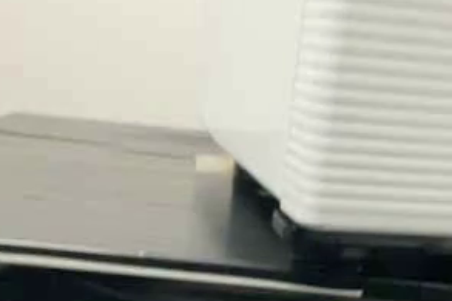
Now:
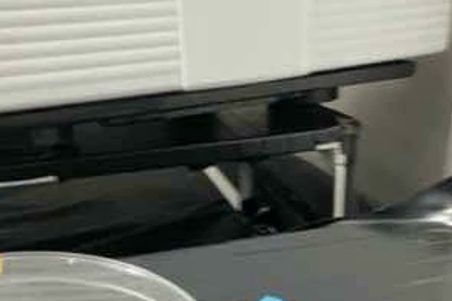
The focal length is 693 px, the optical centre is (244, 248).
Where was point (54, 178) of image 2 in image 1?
[361, 293]
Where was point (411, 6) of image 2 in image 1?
out of view
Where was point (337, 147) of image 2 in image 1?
out of view
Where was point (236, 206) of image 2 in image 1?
out of view
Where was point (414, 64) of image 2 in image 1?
out of view
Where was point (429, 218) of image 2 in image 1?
out of view
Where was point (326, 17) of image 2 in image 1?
out of view
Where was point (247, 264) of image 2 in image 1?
out of view
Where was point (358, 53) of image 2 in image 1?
out of view
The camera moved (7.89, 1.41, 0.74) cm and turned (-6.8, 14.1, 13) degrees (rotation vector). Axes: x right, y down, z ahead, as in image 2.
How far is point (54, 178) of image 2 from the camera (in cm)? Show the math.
Same point in image 1: (361, 293)
Lens distortion: small
With the camera's turn undone = (361, 293) rotated by (6.8, -14.1, -13) degrees = (188, 203)
Disparity in x = 188 − 54 = 134 px
Pixels from centre = 188 − 244 = -56 px
Depth = (focal length × move right − pixels from centre × move ahead) ÷ disparity = (693 × 7.89 − (-56) × 0.74) ÷ 134 = (5467.77 − (-41.44)) ÷ 134 = 5509.21 ÷ 134 = 41.1 cm
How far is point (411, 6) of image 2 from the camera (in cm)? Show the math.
Same point in image 1: out of view, so can't triangulate
Depth ≈ 41.2 cm
